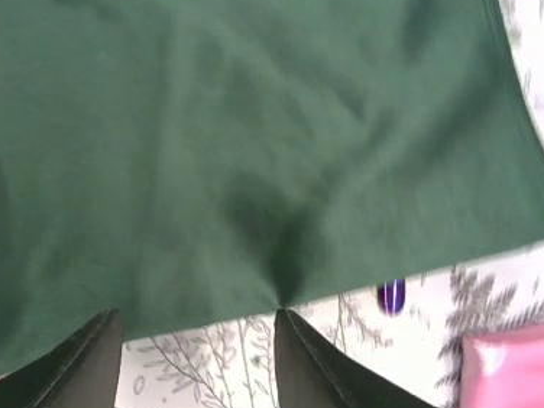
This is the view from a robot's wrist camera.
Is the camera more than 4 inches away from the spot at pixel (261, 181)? yes
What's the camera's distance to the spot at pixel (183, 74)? Depth: 9.3 inches.
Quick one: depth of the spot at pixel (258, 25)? It's about 9.7 inches away.
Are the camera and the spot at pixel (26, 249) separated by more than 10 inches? no
